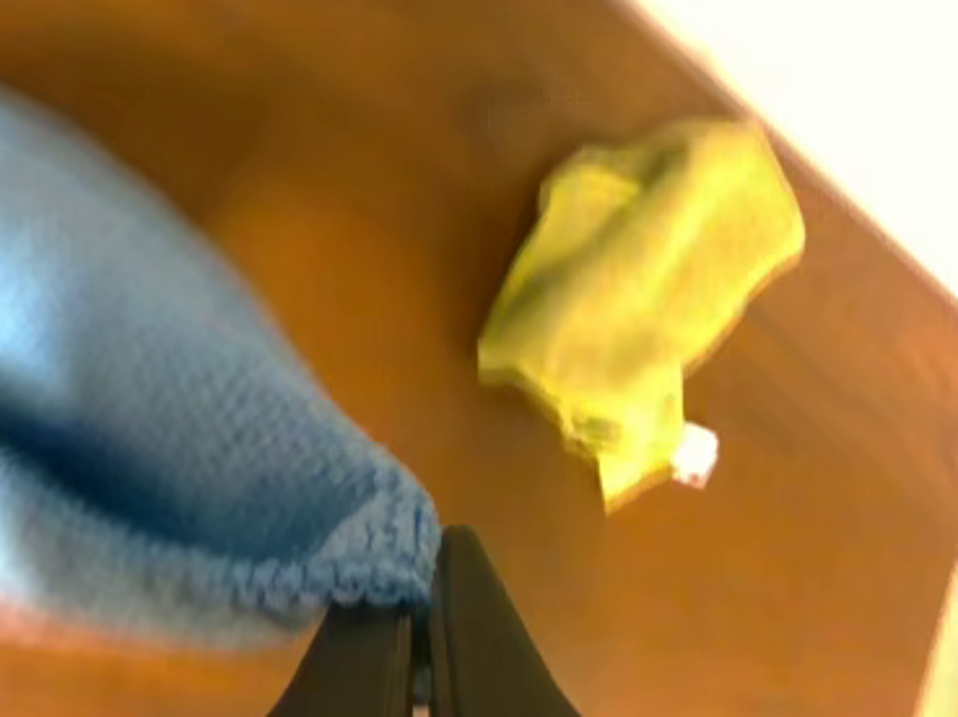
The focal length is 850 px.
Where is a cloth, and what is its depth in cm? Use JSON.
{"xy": [665, 235], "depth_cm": 36.2}
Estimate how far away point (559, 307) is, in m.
0.36
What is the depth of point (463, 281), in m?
0.37
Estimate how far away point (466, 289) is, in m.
0.37
